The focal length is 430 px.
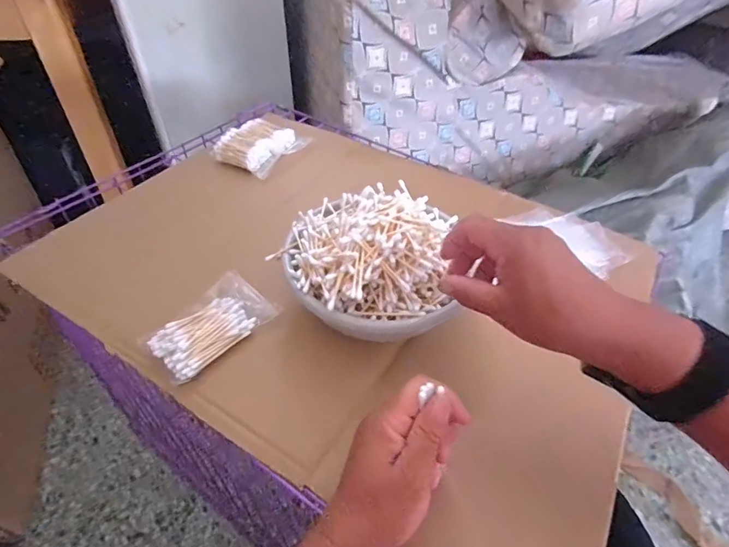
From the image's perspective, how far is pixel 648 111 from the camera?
1.020 meters

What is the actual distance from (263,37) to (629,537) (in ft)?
3.528

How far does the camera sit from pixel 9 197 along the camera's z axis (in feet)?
3.327

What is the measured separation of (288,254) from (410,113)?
0.539m

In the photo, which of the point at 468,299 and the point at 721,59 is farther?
the point at 721,59

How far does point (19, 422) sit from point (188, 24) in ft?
2.848

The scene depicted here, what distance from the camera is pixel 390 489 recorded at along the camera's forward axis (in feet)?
0.890

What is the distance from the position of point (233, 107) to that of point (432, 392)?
951 mm

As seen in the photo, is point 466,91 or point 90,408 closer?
point 466,91

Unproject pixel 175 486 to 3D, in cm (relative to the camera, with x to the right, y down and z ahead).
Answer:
(-37.5, 42.2, 85.9)

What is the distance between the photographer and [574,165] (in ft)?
3.470

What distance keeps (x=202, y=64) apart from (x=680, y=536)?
1397 mm

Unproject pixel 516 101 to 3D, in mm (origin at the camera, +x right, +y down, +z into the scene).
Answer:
(314, -356, 896)

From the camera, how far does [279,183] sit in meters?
0.630

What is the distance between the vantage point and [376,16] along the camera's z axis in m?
0.695

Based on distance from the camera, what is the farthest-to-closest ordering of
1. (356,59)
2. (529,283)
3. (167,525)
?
(167,525) > (356,59) > (529,283)

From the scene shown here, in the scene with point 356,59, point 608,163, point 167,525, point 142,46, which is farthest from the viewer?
point 608,163

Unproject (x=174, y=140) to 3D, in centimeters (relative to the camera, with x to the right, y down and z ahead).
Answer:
(-44.7, -31.5, 102.2)

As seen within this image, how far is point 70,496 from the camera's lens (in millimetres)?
845

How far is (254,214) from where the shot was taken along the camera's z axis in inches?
23.62

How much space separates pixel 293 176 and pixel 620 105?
0.826m

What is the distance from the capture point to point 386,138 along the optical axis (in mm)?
861

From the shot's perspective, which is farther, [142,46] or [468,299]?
[142,46]
